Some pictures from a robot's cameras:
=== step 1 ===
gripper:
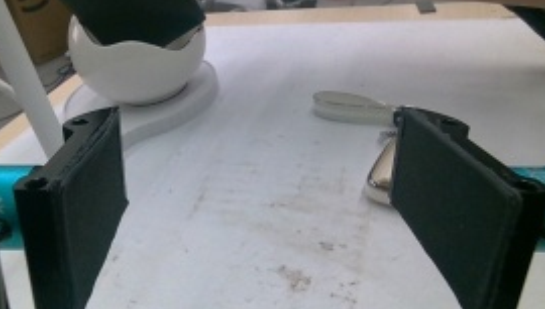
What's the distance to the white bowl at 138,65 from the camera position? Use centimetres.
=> 37.2
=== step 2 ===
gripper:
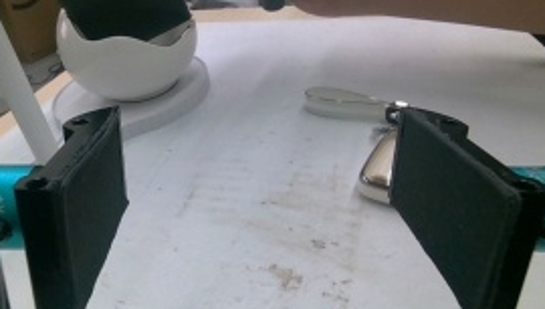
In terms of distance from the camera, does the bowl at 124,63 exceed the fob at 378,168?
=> yes
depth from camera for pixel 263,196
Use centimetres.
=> 30.8
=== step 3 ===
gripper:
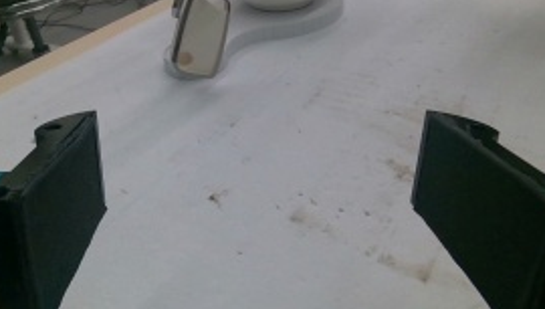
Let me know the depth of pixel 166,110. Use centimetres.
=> 33.6
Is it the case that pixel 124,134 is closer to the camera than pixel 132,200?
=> no
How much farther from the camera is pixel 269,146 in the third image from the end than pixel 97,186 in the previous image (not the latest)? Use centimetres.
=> 28.1
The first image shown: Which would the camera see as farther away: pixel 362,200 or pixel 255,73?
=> pixel 255,73
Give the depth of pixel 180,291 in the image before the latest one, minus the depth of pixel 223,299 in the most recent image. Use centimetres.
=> 3.9
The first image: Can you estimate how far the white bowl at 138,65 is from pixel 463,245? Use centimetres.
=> 33.7
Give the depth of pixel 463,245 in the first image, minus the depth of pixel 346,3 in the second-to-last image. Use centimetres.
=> -30.3
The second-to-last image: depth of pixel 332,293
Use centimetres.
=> 24.2
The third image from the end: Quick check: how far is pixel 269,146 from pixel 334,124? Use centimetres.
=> 6.1
